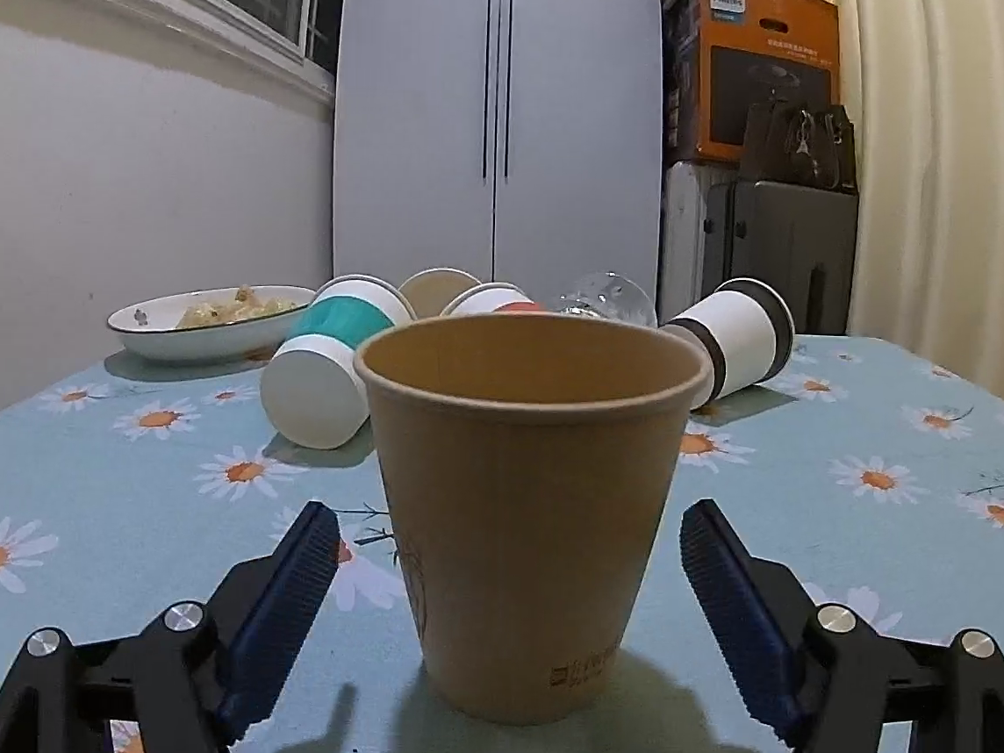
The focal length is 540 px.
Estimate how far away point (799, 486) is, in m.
0.224
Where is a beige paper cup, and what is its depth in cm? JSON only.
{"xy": [527, 441], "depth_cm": 8.0}
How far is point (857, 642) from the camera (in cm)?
6.3
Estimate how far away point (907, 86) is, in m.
0.853
